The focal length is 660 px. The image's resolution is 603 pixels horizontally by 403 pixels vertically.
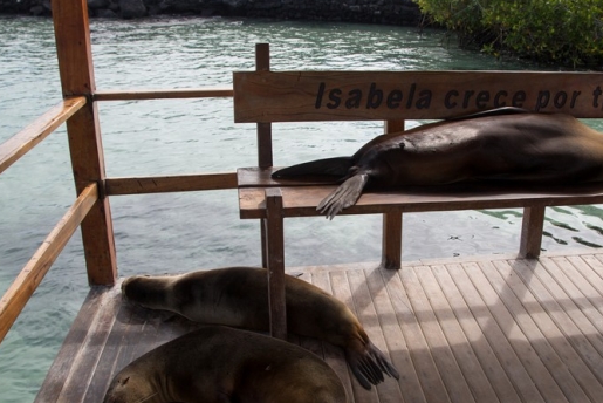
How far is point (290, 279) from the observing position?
302 centimetres

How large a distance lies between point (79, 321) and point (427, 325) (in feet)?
5.22

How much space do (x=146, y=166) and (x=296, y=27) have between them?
17.9m

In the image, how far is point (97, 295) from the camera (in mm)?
3311

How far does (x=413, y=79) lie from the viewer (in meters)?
2.96

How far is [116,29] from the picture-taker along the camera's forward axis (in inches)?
930

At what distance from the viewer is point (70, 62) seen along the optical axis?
307 cm

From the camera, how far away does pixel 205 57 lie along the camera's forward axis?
1775 centimetres

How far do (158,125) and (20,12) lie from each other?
71.9 ft

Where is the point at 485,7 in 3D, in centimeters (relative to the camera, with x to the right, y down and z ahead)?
(461, -486, 1633)

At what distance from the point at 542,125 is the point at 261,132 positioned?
1.28 m

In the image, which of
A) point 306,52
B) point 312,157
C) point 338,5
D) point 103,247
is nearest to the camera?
point 103,247

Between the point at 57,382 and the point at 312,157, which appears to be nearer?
the point at 57,382

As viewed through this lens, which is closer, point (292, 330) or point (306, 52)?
point (292, 330)

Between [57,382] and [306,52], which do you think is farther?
[306,52]

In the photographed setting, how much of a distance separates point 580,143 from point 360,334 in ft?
4.26

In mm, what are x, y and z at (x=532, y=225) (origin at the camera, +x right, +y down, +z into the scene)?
(1257, 130, 3499)

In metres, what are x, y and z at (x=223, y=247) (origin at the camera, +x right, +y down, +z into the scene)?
(-0.74, 0.44, 6.29)

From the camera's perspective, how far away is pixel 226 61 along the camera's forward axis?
17290mm

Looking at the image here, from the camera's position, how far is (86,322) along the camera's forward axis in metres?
3.04

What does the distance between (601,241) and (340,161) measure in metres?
4.26

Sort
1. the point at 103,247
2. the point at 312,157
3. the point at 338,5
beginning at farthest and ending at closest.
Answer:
1. the point at 338,5
2. the point at 312,157
3. the point at 103,247

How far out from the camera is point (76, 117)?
3074 millimetres
